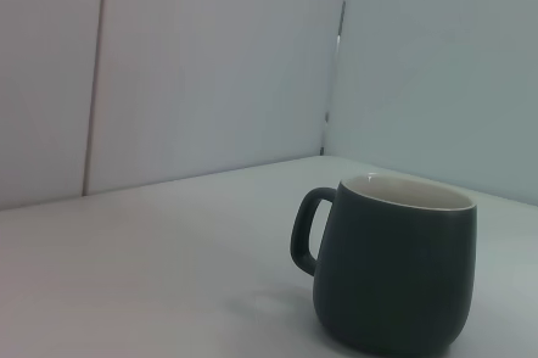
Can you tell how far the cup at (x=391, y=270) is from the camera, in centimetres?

Roughly 40 cm.

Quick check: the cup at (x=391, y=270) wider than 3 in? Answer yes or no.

Yes

